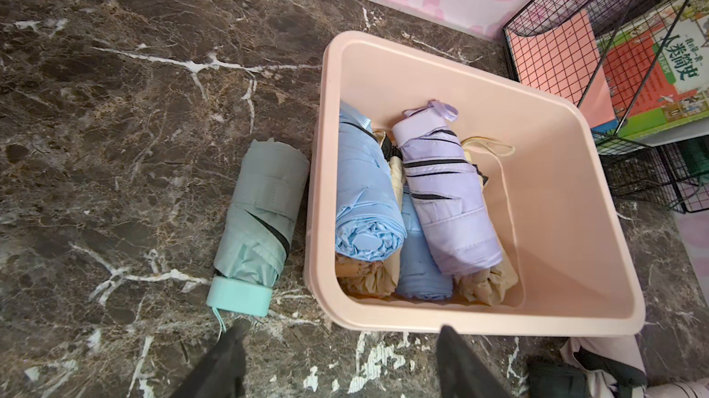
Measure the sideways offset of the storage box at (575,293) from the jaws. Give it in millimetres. right by 231 millimetres
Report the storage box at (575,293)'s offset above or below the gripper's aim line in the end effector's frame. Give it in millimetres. down by 148 millimetres
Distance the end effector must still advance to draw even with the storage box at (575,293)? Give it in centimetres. ~15.2 centimetres
